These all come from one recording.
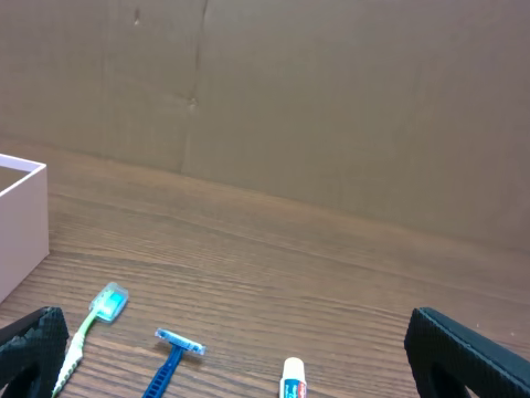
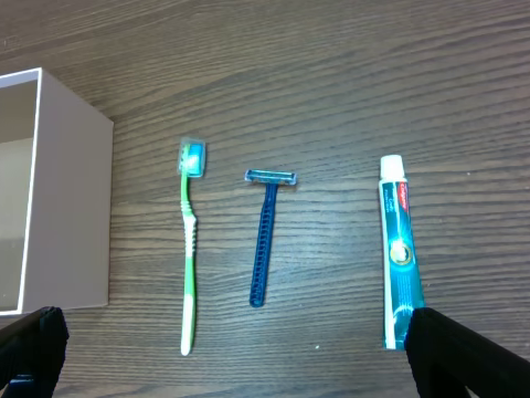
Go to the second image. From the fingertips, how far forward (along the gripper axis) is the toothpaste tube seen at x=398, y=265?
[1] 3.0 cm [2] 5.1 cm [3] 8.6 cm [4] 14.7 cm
[4] 14.7 cm
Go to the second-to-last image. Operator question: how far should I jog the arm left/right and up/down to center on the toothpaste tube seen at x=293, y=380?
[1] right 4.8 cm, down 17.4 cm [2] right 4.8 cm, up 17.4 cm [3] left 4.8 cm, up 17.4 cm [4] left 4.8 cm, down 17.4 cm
[1] right 4.8 cm, down 17.4 cm
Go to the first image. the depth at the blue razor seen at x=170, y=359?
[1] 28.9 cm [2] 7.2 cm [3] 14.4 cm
[1] 28.9 cm
